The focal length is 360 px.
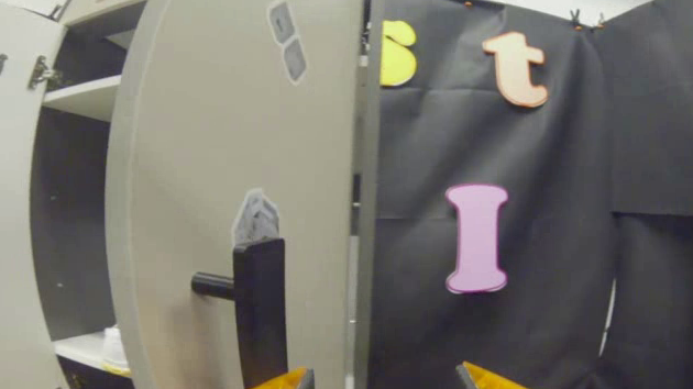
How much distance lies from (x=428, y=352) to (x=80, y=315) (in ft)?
2.74

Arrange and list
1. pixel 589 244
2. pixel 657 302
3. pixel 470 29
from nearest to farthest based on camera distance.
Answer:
1. pixel 657 302
2. pixel 589 244
3. pixel 470 29

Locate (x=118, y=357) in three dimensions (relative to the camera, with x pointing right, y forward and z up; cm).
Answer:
(-30.6, 34.0, -22.6)

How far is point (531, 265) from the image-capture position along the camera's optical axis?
0.83m

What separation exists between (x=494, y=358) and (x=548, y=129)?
0.75 metres

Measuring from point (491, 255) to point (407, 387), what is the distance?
47.7cm

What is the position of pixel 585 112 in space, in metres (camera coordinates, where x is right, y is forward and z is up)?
(0.686, 0.833, 0.298)

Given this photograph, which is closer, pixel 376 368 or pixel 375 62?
pixel 375 62

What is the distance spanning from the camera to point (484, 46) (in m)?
0.90

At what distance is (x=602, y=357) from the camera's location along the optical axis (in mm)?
738

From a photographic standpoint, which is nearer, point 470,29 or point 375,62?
point 375,62

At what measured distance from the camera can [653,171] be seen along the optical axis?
0.63 m

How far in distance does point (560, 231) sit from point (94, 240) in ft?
3.62

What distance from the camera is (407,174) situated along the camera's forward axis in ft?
2.96

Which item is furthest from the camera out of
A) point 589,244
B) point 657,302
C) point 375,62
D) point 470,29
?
point 470,29

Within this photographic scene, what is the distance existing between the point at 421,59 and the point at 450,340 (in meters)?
0.88

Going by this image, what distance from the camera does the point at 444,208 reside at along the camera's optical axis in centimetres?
88.0

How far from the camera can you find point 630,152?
2.348ft

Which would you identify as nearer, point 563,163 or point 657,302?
point 657,302

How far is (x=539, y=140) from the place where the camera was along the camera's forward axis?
0.85 meters

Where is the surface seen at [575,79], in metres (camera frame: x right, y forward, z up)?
(0.673, 0.847, 0.421)

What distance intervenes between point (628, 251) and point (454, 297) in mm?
520

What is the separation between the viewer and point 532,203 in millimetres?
846
